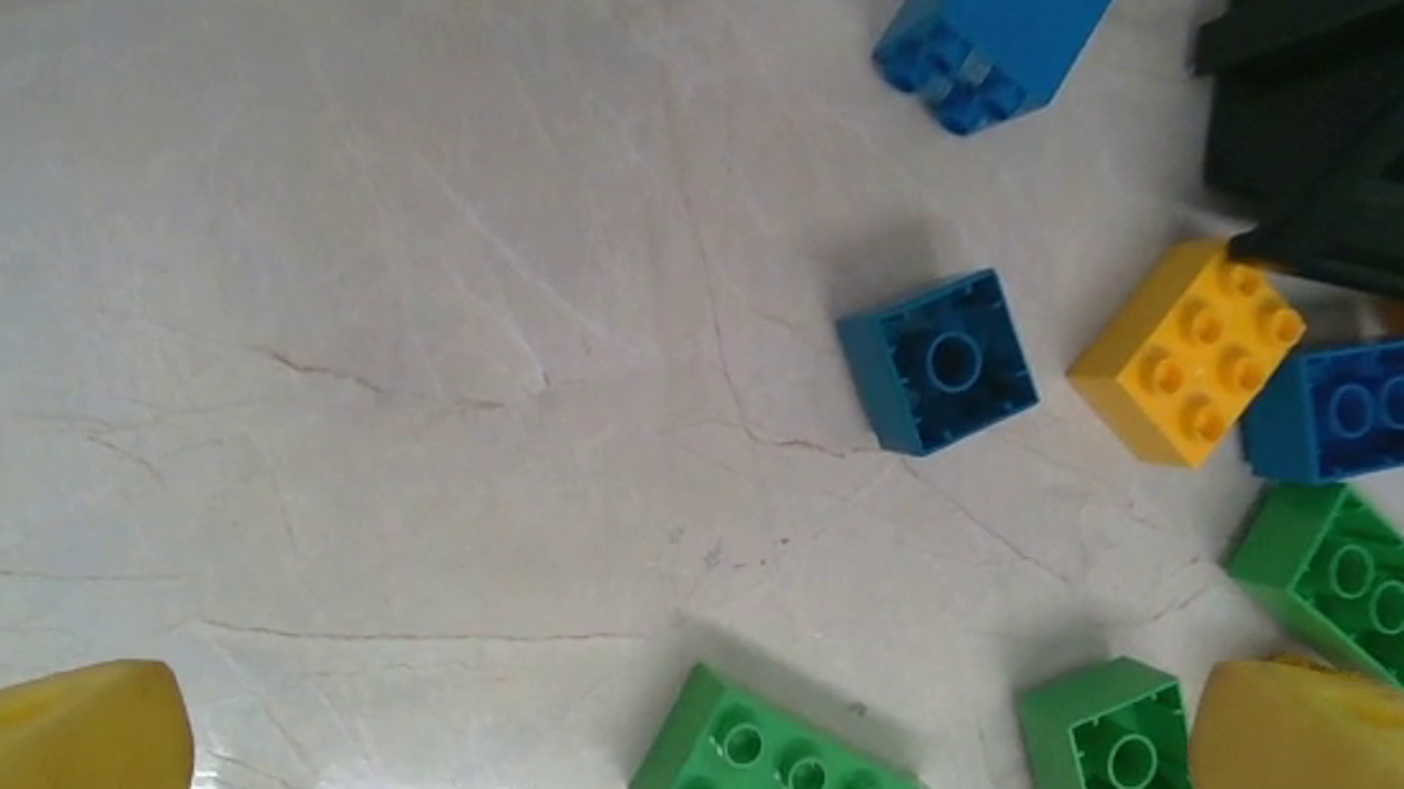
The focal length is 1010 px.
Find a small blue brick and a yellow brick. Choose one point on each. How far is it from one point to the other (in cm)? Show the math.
Small blue brick: pixel (938, 361), depth ≈ 22.4 cm
Yellow brick: pixel (1203, 333), depth ≈ 23.5 cm
Offset across the image ≈ 6.6 cm
Depth offset = 23.5 - 22.4 = 1.1 cm
Distance = √(offset across the image² + depth offset²) = √(6.6² + 1.1²) = 6.7 cm
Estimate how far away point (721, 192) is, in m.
0.225
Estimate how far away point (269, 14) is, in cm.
20.0
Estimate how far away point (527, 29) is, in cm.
21.4
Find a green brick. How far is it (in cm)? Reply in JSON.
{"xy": [739, 782], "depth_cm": 20.3}
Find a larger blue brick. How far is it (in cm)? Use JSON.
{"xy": [984, 42], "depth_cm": 20.7}
